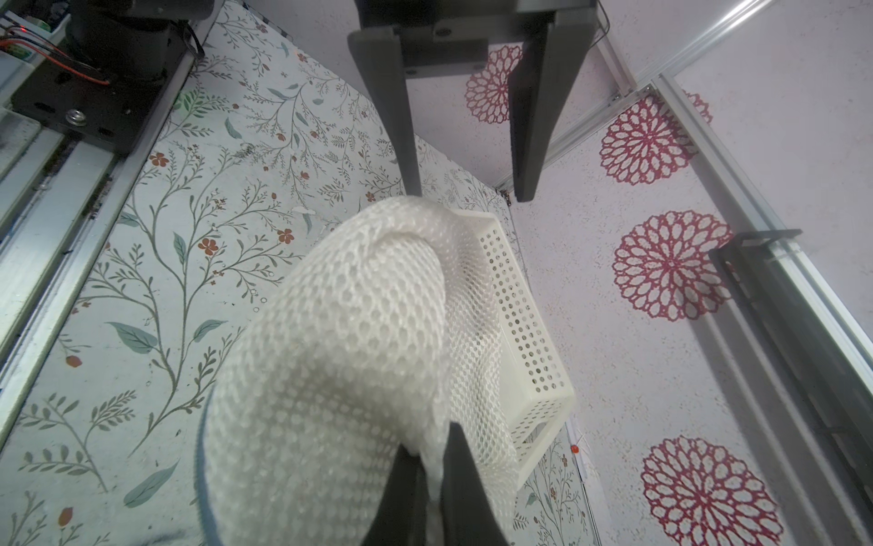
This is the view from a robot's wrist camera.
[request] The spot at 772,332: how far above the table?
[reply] about 345 millimeters
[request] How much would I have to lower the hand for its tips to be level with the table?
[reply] about 244 millimeters
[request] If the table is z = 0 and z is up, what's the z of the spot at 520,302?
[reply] about 60 millimeters
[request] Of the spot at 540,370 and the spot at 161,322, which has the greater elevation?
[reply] the spot at 540,370
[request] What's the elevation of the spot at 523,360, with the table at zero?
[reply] about 20 millimeters
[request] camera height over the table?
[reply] about 323 millimeters
